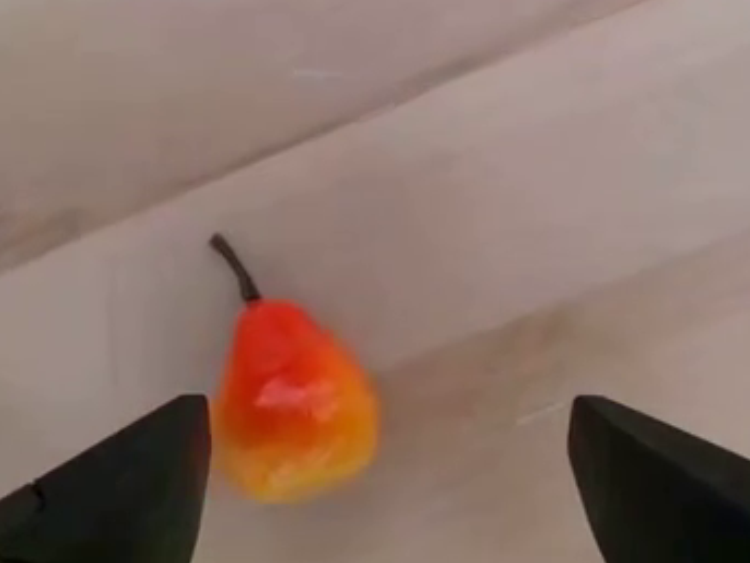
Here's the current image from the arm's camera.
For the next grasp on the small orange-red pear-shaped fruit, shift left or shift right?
Left
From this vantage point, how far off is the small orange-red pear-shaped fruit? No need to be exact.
12cm
